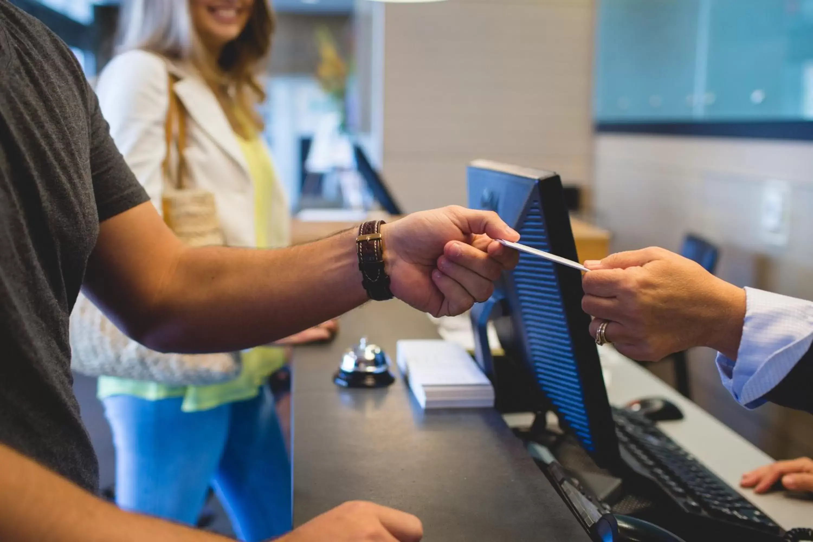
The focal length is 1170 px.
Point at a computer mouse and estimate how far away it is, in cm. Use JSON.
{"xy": [656, 409], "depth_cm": 179.9}
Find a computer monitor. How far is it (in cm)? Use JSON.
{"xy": [544, 304], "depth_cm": 137.6}
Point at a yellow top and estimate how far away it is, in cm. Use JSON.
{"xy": [256, 356], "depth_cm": 192.3}
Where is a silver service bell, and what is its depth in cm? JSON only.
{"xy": [364, 367], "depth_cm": 165.0}
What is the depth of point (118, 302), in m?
1.45
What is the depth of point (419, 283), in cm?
145.6
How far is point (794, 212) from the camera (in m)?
2.34
